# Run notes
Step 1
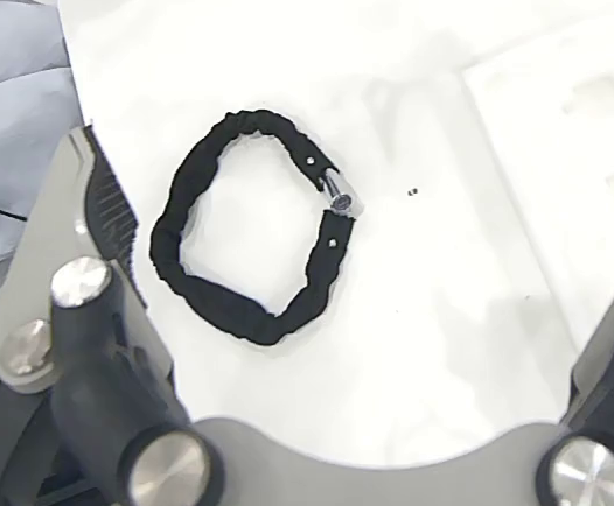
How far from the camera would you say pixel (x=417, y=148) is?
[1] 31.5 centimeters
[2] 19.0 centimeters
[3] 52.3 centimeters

[3] 52.3 centimeters

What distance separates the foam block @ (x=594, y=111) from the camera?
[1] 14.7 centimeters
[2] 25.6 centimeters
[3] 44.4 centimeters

[3] 44.4 centimeters

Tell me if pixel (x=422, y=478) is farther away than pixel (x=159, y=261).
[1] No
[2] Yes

[1] No

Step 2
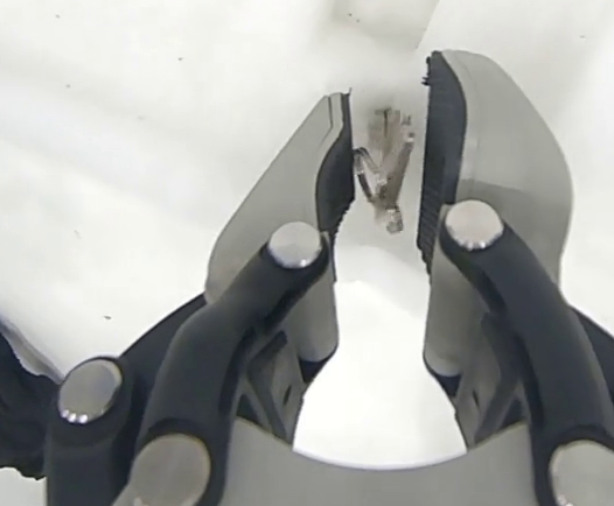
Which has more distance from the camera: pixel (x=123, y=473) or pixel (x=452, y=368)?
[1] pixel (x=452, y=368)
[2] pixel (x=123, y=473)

[1] pixel (x=452, y=368)

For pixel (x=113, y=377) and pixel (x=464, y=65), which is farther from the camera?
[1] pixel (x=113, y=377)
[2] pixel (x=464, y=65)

[2] pixel (x=464, y=65)

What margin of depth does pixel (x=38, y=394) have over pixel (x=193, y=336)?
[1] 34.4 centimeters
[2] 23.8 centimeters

[2] 23.8 centimeters

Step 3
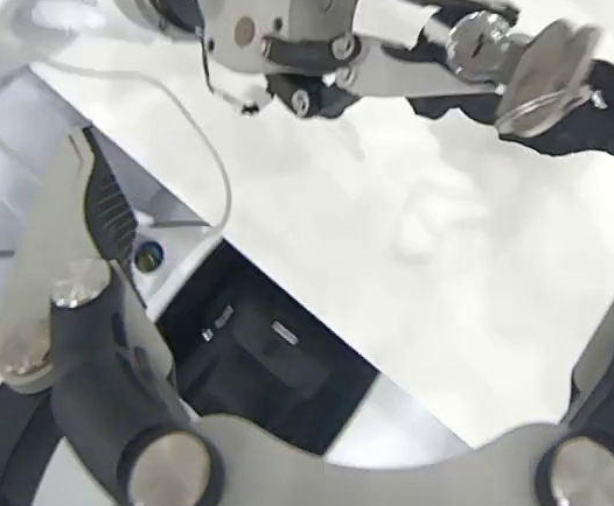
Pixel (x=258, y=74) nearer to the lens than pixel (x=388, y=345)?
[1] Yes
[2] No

[1] Yes

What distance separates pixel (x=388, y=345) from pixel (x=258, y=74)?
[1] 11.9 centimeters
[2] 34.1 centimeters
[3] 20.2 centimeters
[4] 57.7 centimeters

[2] 34.1 centimeters

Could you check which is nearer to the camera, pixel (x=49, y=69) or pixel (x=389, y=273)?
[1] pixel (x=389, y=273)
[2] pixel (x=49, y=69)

[1] pixel (x=389, y=273)

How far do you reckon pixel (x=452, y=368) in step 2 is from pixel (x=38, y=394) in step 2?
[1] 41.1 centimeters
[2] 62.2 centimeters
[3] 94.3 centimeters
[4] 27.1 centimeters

[4] 27.1 centimeters

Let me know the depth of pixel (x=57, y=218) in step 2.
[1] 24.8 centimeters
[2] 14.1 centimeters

[1] 24.8 centimeters

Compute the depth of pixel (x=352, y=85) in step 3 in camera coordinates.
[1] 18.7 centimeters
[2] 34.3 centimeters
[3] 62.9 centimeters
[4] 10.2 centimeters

[1] 18.7 centimeters

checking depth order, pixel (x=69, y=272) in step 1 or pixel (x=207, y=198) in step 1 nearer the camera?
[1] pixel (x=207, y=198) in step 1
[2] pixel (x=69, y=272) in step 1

[2] pixel (x=69, y=272) in step 1

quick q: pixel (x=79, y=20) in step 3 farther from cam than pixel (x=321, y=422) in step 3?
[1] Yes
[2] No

[2] No

